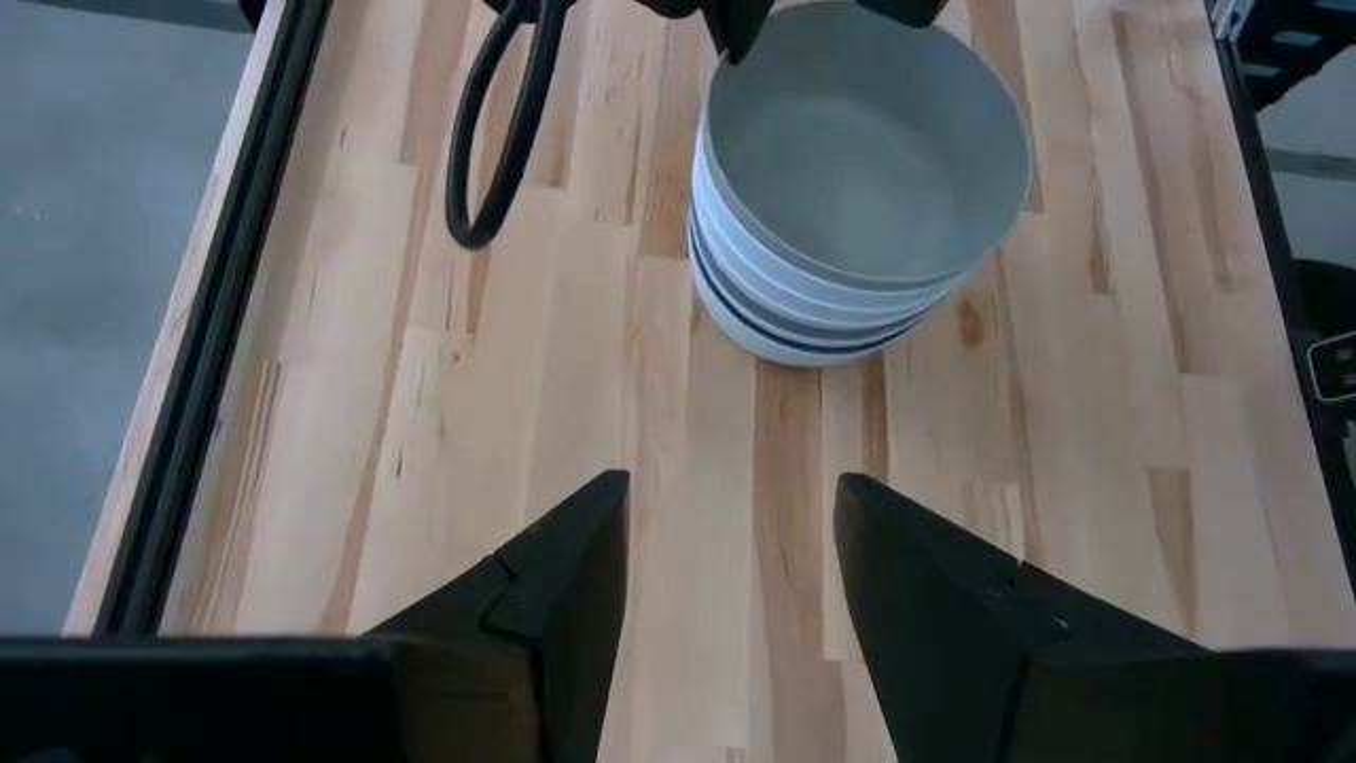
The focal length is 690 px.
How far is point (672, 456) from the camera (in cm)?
42.6
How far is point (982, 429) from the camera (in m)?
0.457
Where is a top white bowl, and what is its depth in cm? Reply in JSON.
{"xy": [863, 140], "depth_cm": 37.3}
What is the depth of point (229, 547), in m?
0.379
